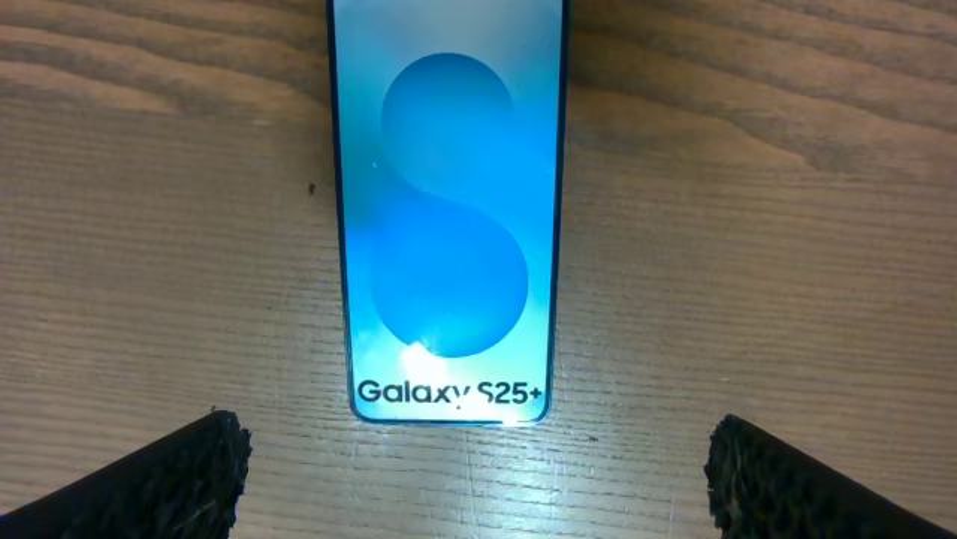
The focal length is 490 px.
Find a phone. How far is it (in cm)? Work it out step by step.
Location: (446, 66)
Edges: (338, 212), (559, 212)
Apparent size = 559 - 338 = 221 px
Physical size ~ 7.4 cm
Distance from the camera = focal length * physical size / apparent size = 490 * 7.4 / 221 = 16.4 cm
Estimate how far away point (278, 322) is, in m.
0.180
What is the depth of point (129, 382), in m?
0.185
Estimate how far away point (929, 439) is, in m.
0.198
